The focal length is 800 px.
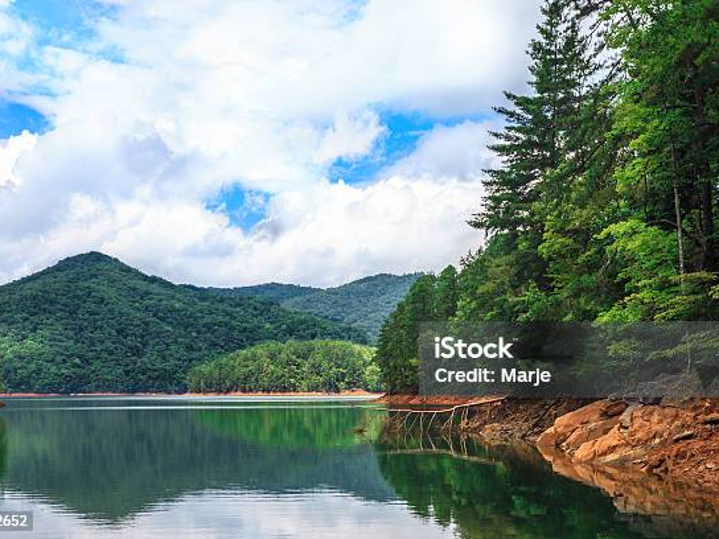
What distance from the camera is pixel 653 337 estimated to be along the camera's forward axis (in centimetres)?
3572

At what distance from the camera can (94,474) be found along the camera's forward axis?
41275 millimetres

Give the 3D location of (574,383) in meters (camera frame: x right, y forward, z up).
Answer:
(13.68, 50.89, -7.28)

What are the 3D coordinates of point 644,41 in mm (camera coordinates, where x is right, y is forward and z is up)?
(11202, 31472, 8968)

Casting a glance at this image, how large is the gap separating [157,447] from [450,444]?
69.9 feet

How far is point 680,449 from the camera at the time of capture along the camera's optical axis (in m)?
33.4

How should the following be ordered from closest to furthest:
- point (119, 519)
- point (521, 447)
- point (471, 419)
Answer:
point (119, 519), point (521, 447), point (471, 419)

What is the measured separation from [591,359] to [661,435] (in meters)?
11.5

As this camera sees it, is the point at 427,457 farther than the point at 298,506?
Yes

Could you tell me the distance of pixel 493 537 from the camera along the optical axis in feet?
75.7

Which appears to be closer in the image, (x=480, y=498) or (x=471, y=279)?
(x=480, y=498)

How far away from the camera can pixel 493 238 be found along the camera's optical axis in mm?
74030

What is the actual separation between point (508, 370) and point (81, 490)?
36088mm

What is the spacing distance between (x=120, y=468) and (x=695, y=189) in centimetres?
3326

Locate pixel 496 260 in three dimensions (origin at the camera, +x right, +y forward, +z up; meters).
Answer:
(10.10, 58.93, 0.63)

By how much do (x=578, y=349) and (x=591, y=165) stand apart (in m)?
15.0

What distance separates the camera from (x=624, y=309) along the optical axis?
3749cm

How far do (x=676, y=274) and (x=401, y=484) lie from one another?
49.2 ft

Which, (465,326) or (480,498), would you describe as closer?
(480,498)

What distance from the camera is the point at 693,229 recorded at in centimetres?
3597

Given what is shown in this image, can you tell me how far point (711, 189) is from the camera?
35.8 meters

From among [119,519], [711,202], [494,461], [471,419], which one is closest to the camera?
[119,519]

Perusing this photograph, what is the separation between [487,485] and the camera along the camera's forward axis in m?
33.8
